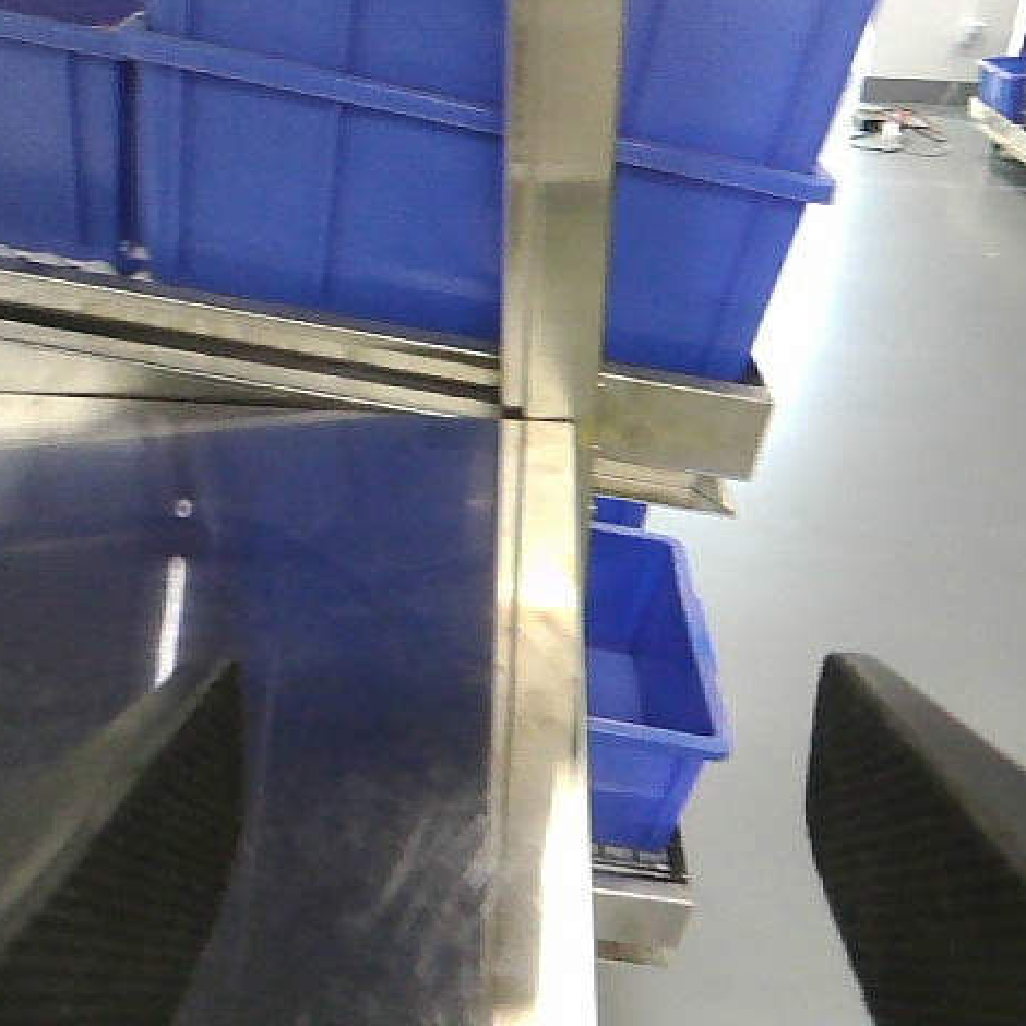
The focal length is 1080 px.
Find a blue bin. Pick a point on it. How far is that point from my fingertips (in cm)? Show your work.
Where the fingertips would meet: pixel (529, 736), depth ≈ 12.0 cm
Blue bin: pixel (642, 730), depth ≈ 113.9 cm
Ahead = object depth - fingertip depth = 113.9 - 12.0 = 101.9 cm
Right of the fingertips ≈ 11.9 cm
Down from the fingertips ≈ 24.8 cm
Distance = √(ahead² + right² + down²) = √(101.9² + 11.9² + 24.8²) = 105.5 cm
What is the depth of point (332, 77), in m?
0.69
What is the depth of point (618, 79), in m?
0.61
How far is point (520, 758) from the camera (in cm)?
45.8
